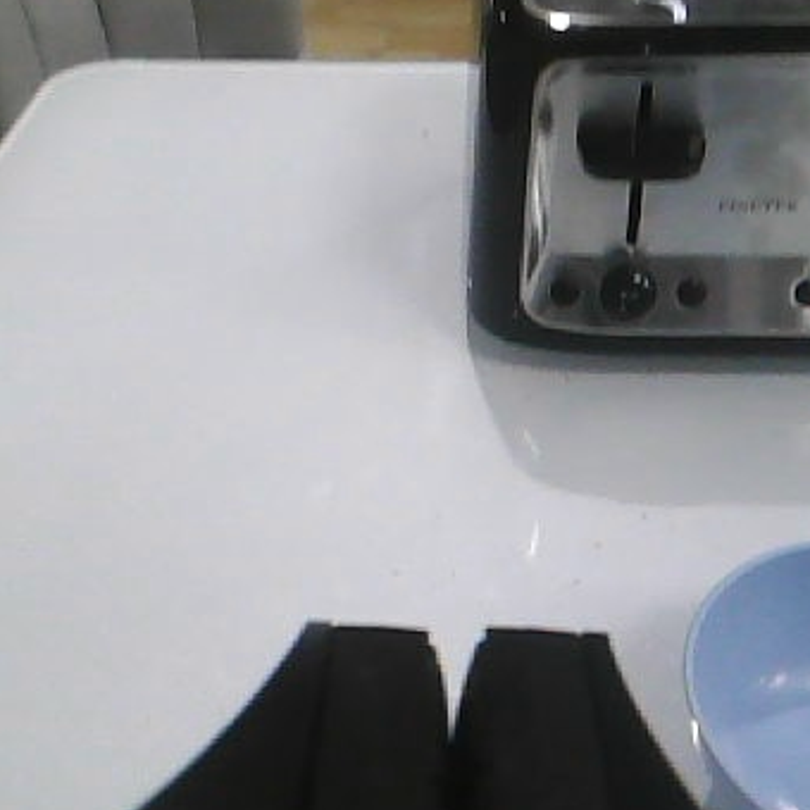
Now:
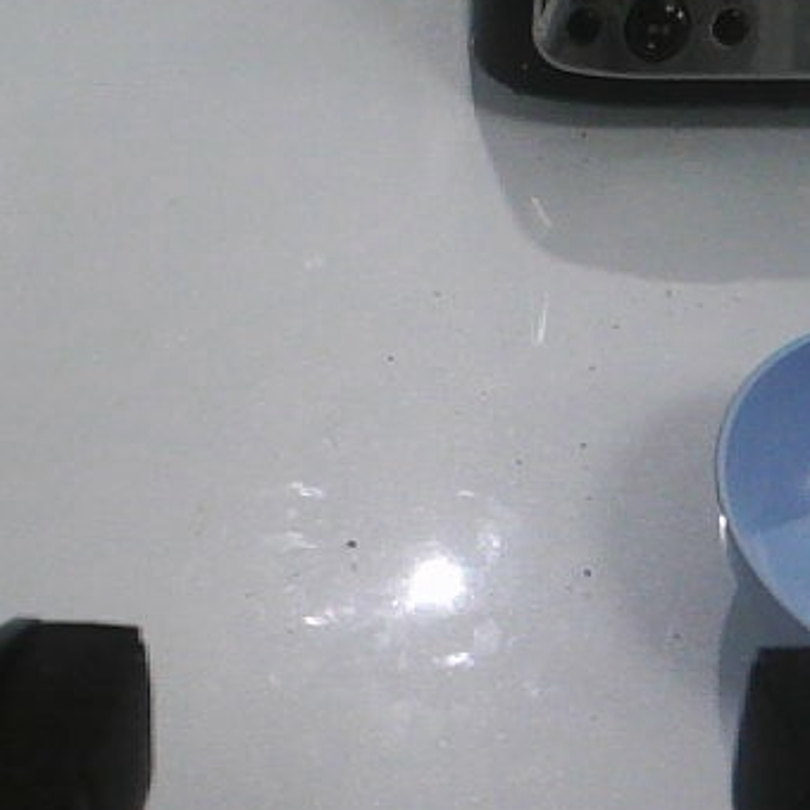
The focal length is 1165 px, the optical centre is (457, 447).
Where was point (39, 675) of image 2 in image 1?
on the gripper
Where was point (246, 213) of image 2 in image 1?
[270, 445]
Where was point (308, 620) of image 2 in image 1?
out of view
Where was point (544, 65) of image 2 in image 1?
[531, 323]
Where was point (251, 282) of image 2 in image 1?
[272, 505]
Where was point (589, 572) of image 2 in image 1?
hidden
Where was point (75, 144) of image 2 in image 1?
[120, 385]
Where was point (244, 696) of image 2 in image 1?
out of view
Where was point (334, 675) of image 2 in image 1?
out of view
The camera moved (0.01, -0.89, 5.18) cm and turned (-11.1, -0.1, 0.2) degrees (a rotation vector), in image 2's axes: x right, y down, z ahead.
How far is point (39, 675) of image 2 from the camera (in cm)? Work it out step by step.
Match in image 1: it moves with the camera, so can't triangulate
Depth ≈ 10.1 cm
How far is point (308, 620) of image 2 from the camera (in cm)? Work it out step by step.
Match in image 1: out of view, so can't triangulate
Depth ≈ 36.9 cm
